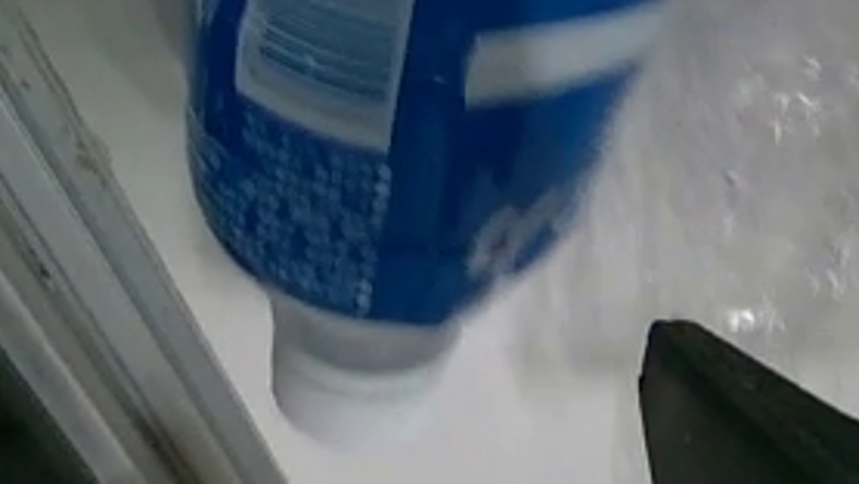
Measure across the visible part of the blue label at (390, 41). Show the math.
True span ≈ 5.5 cm
Edges: (196, 20), (630, 69)
Span in the image = √((630 - 196)² + (69 - 20)²) = 437 px
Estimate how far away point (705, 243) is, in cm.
24.4
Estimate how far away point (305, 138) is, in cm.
15.1
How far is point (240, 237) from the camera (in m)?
0.168
